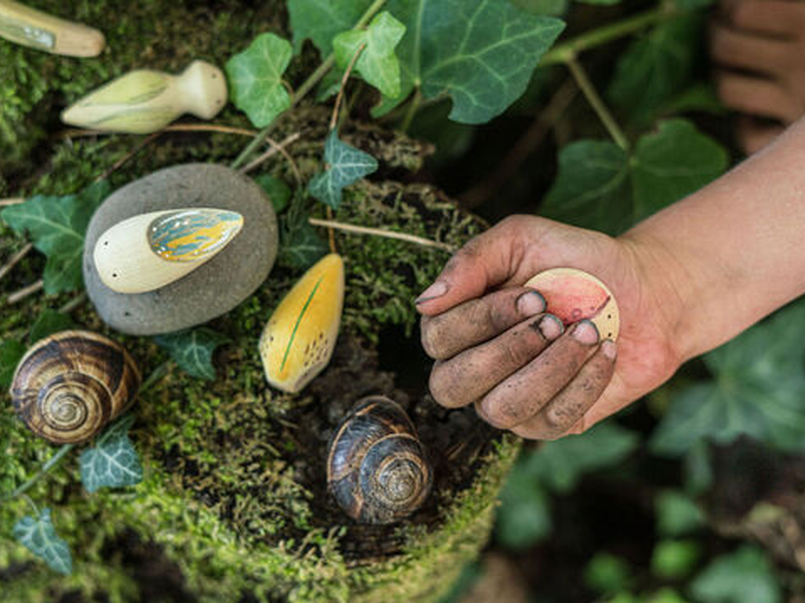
Q: What's the depth of the brown striped snail shell near (72, 386) in this frame? (Unit: cm)
A: 25.2cm.
Q: What's the 3D distance the wooden toy piece near (151, 99) to the brown striped snail shell near (72, 386)? (Unit: cm)
A: 9.6cm.
Q: Tell me how much more distant the wooden toy piece near (151, 99) is than the painted wooden leaf near (161, 247). (Unit: cm)
A: 3.9cm.
Q: From the camera's point of view, how much farther is the green leaf near (631, 176) than the surface at (119, 312)? (Unit: cm)
A: 6.3cm.
Q: Now determine: the surface at (763, 362) or the grey stone near (205, 278), which is farther from the camera?
A: The surface at (763, 362).
